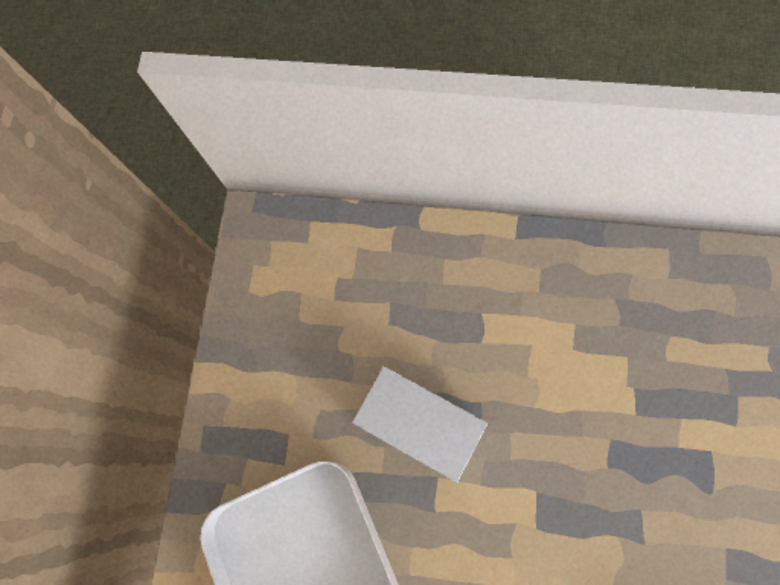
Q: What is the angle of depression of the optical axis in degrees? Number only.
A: 75
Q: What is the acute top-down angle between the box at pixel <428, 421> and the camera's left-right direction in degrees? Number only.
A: 29
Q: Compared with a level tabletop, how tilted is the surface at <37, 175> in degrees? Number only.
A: 90
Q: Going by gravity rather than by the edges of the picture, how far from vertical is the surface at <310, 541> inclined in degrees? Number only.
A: 90
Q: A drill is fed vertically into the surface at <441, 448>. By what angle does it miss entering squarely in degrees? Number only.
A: 0
